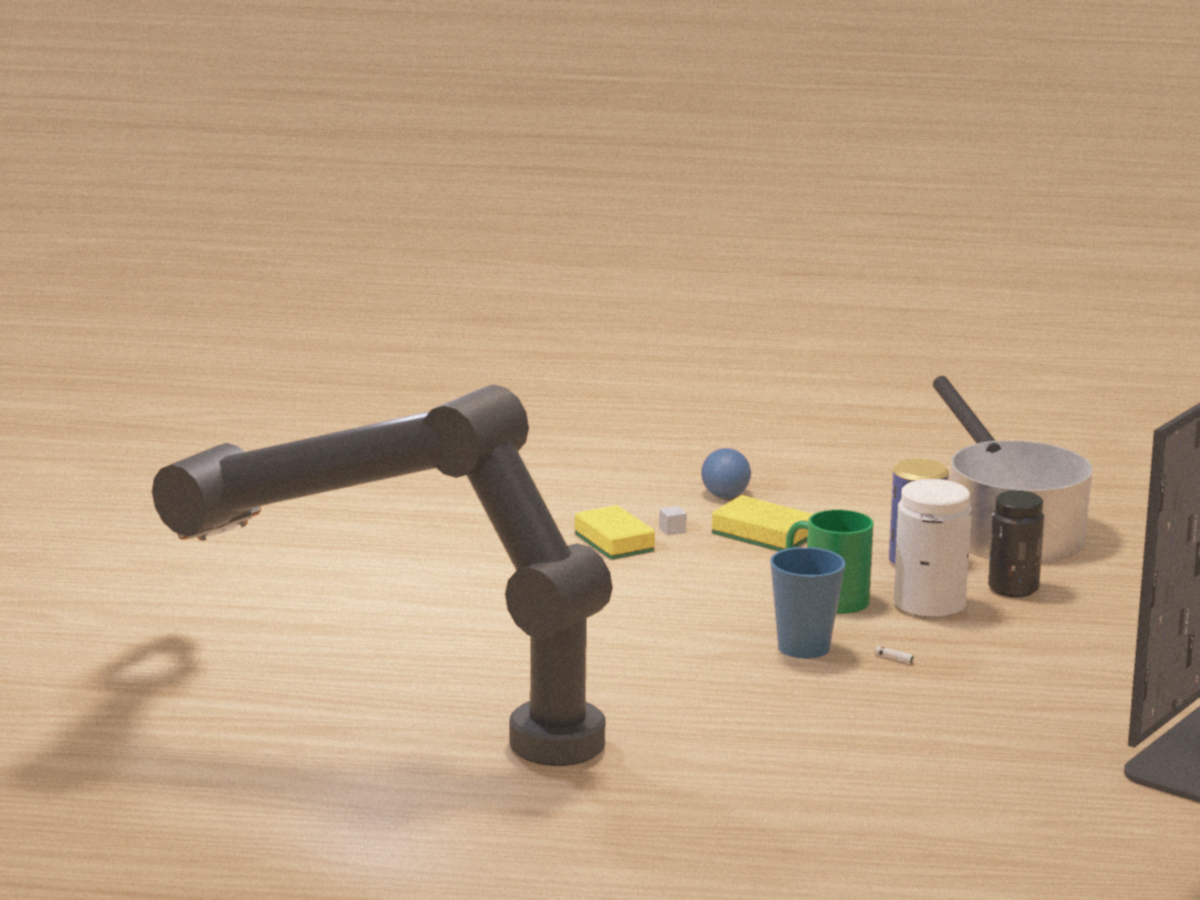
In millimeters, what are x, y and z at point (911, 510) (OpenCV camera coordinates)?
(353, 69, 3495)

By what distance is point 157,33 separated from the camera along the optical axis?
20.400 feet

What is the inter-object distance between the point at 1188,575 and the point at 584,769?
64.6 cm

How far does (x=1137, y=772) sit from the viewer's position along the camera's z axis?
3145 millimetres

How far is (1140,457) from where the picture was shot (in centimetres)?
402.8

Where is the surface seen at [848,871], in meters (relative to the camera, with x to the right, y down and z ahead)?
(0.238, 0.404, 2.960)

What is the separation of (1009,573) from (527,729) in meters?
0.701

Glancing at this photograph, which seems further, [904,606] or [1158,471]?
[904,606]

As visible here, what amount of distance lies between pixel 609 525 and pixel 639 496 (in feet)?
0.577

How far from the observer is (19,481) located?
388.8 centimetres

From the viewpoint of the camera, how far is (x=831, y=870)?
9.716 ft

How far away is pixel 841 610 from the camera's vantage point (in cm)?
353.5

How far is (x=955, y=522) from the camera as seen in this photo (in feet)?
11.433

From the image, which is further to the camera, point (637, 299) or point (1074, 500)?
point (637, 299)

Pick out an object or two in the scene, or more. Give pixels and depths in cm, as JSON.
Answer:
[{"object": "jar", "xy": [932, 549], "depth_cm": 349.1}, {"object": "sponge", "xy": [614, 532], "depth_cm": 368.3}]

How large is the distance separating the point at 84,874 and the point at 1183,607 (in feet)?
3.549

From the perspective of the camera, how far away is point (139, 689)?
10.889 feet
